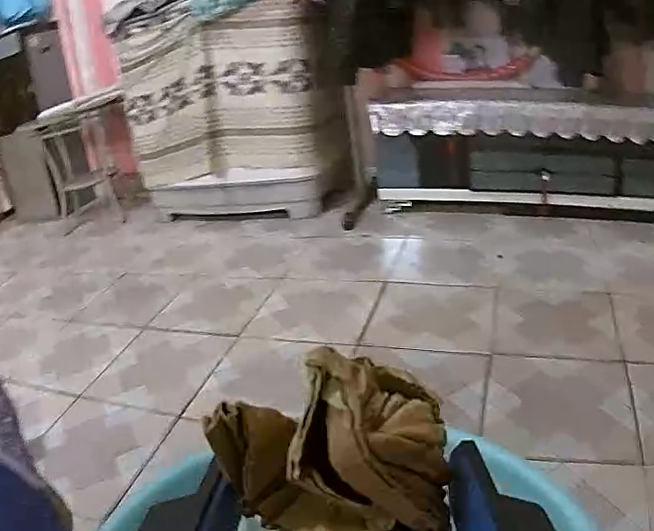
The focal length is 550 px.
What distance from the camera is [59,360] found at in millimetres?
1321

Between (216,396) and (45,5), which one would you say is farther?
(45,5)

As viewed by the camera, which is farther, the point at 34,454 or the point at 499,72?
the point at 499,72

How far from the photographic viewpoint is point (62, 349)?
1.378 metres

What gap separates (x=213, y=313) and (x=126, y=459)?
0.548 m

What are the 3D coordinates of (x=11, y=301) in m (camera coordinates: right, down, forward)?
(-1.135, 0.109, 1.727)

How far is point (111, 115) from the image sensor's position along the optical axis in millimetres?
2397

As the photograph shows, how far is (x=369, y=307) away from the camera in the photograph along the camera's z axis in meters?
1.374

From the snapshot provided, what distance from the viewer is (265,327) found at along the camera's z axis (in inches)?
53.01

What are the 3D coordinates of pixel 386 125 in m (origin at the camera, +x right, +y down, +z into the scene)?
(0.198, -0.475, 1.791)

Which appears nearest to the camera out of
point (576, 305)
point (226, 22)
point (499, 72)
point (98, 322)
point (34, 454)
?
point (34, 454)

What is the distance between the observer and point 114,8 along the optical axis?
1.762 m

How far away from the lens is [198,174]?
1979 mm

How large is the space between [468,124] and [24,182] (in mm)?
2193

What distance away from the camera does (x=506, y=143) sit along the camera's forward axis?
170.3cm

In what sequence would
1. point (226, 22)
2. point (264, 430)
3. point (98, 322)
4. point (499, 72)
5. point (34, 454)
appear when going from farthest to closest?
1. point (499, 72)
2. point (226, 22)
3. point (98, 322)
4. point (34, 454)
5. point (264, 430)

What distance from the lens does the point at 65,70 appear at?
2.473 meters

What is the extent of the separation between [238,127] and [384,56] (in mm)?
561

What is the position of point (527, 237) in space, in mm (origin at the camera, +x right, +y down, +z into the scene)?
(626, -96, 1632)

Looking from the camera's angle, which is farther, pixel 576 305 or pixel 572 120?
pixel 572 120

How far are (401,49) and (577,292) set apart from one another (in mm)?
1061

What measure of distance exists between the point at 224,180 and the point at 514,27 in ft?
3.974

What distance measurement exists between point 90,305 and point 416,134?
1.195 meters
